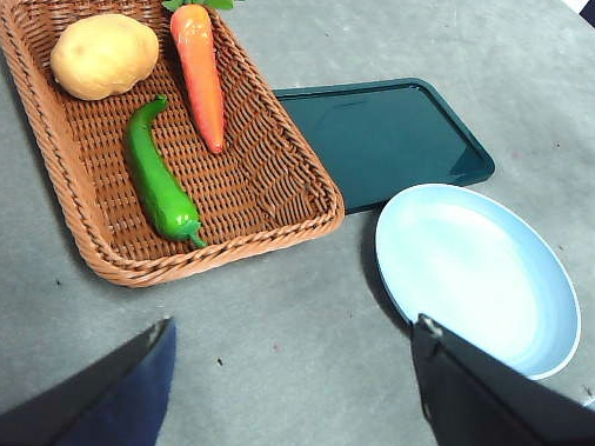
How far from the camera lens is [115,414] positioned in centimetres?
9.5

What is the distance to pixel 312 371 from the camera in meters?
0.392

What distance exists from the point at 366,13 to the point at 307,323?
505 millimetres

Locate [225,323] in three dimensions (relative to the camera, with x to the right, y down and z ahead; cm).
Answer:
(-5.3, 7.4, 39.3)

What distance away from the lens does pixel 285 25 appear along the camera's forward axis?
26.16 inches

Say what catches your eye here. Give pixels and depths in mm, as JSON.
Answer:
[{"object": "carrot", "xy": [198, 71], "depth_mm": 470}, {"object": "potato", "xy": [104, 54], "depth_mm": 430}, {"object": "basket", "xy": [64, 167], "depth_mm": 351}]

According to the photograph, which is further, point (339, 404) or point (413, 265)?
point (413, 265)

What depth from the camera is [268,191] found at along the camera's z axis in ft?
1.492

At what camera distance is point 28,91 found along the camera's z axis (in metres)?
0.382

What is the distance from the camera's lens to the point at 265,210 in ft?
1.485

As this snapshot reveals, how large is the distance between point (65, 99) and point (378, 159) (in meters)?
0.301

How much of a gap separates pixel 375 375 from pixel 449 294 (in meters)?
0.117

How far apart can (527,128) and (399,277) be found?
0.354 m

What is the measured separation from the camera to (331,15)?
71.2cm

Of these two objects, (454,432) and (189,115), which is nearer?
(454,432)

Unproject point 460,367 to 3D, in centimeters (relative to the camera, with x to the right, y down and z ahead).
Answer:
(3.1, 2.7, 10.2)

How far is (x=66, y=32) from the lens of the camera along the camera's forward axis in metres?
0.431

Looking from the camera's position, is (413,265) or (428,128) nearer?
(413,265)
